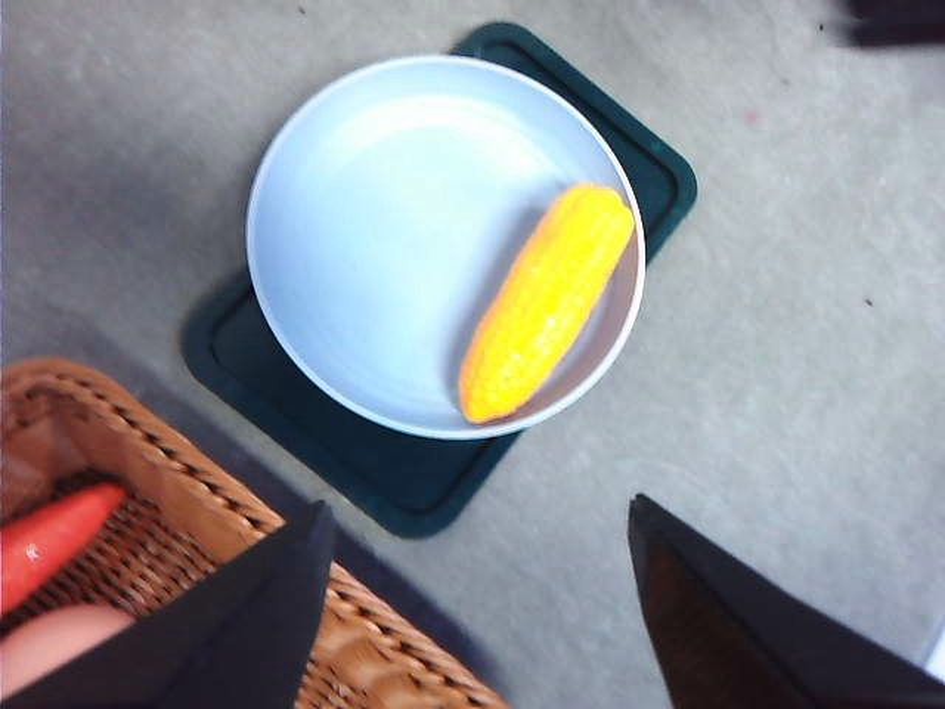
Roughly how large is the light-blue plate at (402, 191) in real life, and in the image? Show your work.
True span ≈ 20.2 cm
Edges: (248, 247), (643, 247)
Apparent span = 643 − 248 = 395 px
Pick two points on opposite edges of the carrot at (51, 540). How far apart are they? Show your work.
True span ≈ 2.4 cm
Edges: (30, 515), (67, 559)
Apparent span = √((67 − 30)² + (559 − 515)²) = 57 px
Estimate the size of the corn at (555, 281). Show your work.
True span ≈ 13.9 cm
Edges: (477, 421), (608, 188)
Apparent span = √((608 − 477)² + (421 − 188)²) = 267 px
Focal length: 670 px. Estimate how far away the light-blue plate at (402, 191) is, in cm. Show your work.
Distance from the camera = focal length × true span ÷ apparent span = 670 × 20.2 ÷ 395 = 34.3 cm
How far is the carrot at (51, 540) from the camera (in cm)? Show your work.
Distance from the camera = focal length × true span ÷ apparent span = 670 × 2.4 ÷ 57 = 28.2 cm
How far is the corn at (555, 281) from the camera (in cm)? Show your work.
Distance from the camera = focal length × true span ÷ apparent span = 670 × 13.9 ÷ 267 = 34.9 cm
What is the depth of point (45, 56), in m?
0.357
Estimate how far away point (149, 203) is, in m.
0.351
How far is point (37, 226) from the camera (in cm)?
33.8
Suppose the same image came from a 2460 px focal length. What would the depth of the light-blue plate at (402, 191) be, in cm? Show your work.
Distance from the camera = focal length × true span ÷ apparent span = 2460 × 20.2 ÷ 395 = 125.8 cm
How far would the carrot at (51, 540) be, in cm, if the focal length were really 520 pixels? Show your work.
Distance from the camera = focal length × true span ÷ apparent span = 520 × 2.4 ÷ 57 = 21.9 cm
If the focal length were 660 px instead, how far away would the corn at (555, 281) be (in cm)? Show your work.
Distance from the camera = focal length × true span ÷ apparent span = 660 × 13.9 ÷ 267 = 34.4 cm
